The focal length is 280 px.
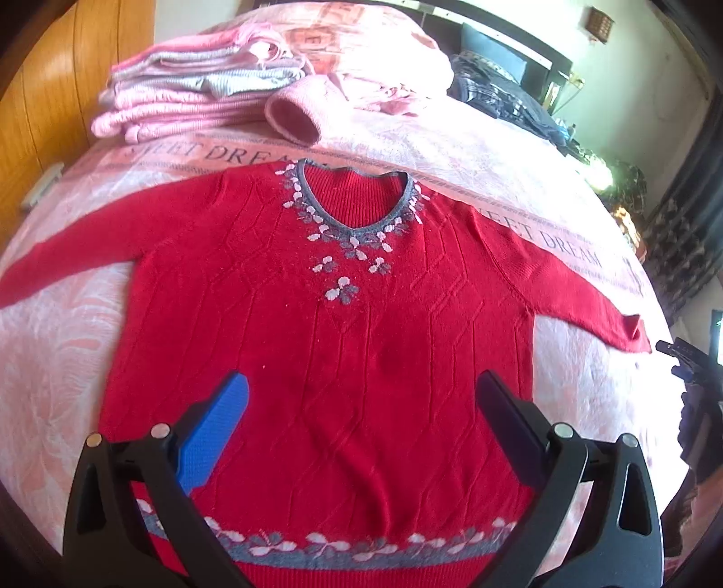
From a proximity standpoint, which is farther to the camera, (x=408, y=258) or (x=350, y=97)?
(x=350, y=97)

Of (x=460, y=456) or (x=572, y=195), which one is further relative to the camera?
(x=572, y=195)

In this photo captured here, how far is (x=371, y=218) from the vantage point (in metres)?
0.33

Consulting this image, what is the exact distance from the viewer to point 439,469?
0.19m

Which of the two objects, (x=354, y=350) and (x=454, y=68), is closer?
(x=354, y=350)

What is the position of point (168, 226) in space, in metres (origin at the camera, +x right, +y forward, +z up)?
(-0.229, 0.259, 0.082)

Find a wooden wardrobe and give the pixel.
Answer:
(54, 118)

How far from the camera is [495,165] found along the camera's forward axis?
0.55 meters

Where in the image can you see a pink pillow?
(361, 50)

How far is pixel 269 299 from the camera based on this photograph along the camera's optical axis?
0.784ft

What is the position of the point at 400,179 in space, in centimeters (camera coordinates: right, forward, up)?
(5.3, 37.4, 16.9)

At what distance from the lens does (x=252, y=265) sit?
0.26 metres

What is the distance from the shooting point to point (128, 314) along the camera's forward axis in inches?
7.61

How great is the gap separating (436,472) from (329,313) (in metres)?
0.17

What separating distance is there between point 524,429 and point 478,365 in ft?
0.62

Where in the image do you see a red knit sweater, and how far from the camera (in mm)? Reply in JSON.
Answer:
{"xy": [343, 352], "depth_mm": 228}

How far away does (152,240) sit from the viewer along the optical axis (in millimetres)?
243

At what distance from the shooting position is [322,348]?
0.23 metres

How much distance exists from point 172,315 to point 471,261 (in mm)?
333

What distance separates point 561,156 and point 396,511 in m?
1.47
